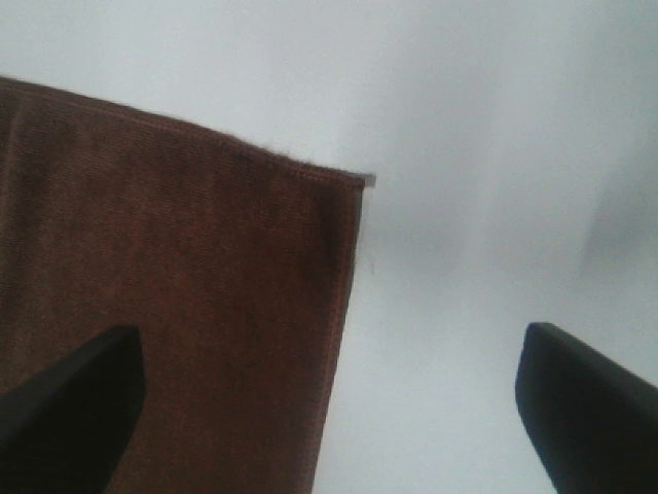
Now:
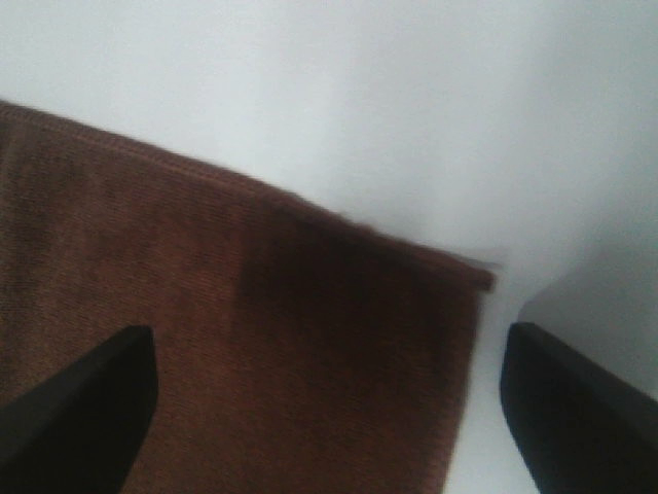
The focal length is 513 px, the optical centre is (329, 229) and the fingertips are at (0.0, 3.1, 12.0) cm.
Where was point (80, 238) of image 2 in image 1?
[72, 182]
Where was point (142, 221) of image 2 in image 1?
[120, 165]
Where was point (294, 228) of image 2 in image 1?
[232, 160]
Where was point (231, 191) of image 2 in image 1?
[186, 136]
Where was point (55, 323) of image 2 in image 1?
[52, 253]
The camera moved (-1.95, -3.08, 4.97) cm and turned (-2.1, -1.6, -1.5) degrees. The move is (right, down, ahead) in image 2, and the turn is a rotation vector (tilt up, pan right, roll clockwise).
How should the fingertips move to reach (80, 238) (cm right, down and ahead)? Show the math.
In image 1: (72, 182)
Lens distortion: small
With the camera's turn undone = (72, 182) rotated by (2.1, 1.6, 1.5) degrees = (90, 157)
Disparity in y = 157 - 238 = -81 px
Pixels from centre = 157 - 229 = -72 px
Depth = (focal length * move down - pixels from centre * move ahead) / disparity = (513 * (-3.08) - (-72) * 4.97) / (-81) = (-1580.04 - (-357.84)) / (-81) = -1222.2 / (-81) = 15.1 cm
Right of the camera = (x - centre x) * depth / focal length = (80 - 329) * 15.1 / 513 = -7.3 cm
Down from the camera = (y - centre y) * depth / focal length = (238 - 229) * 15.1 / 513 = 0.3 cm
Offset = (right, down, depth) - fingertips = (-7.3, 0.3, 15.1) - (0.0, 3.1, 12.0) = (-7.3, -2.8, 3.1) cm
Between the fingers? no
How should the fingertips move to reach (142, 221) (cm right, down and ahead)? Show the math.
In image 1: (120, 165)
Lens distortion: small
With the camera's turn undone = (120, 165) rotated by (2.1, 1.6, 1.5) degrees = (137, 141)
Disparity in y = 141 - 221 = -80 px
Pixels from centre = 141 - 229 = -88 px
Depth = (focal length * move down - pixels from centre * move ahead) / disparity = (513 * (-3.08) - (-88) * 4.97) / (-80) = (-1580.04 - (-437.36)) / (-80) = -1142.68 / (-80) = 14.3 cm
Right of the camera = (x - centre x) * depth / focal length = (142 - 329) * 14.3 / 513 = -5.2 cm
Down from the camera = (y - centre y) * depth / focal length = (221 - 229) * 14.3 / 513 = -0.2 cm
Offset = (right, down, depth) - fingertips = (-5.2, -0.2, 14.3) - (0.0, 3.1, 12.0) = (-5.2, -3.3, 2.3) cm
Between the fingers? no
